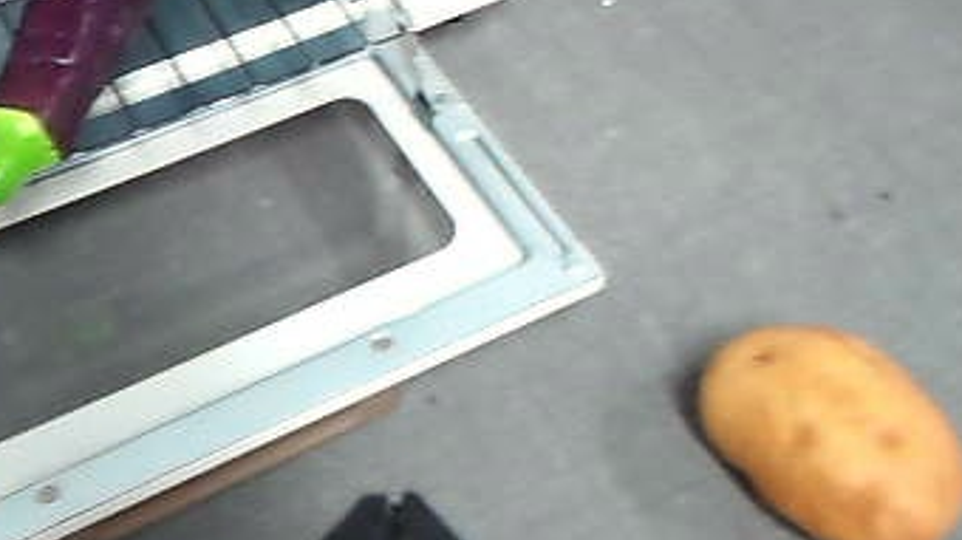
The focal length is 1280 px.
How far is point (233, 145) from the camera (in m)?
0.555
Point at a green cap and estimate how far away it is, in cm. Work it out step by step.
Pixel: (18, 148)
Endpoints: (14, 196), (23, 112)
Size in pixels = sqrt((23 - 14)^2 + (196 - 112)^2) = 84 px
True size: about 3.0 cm
Distance = focal length * true size / size in pixels = 1280 * 3.0 / 84 = 45.7 cm
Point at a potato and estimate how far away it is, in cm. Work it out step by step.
Pixel: (816, 417)
Endpoints: (767, 504), (907, 372)
Size in pixels = sqrt((907 - 767)^2 + (504 - 372)^2) = 192 px
True size: about 6.4 cm
Distance = focal length * true size / size in pixels = 1280 * 6.4 / 192 = 42.7 cm
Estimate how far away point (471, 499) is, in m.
0.463
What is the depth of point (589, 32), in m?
0.594
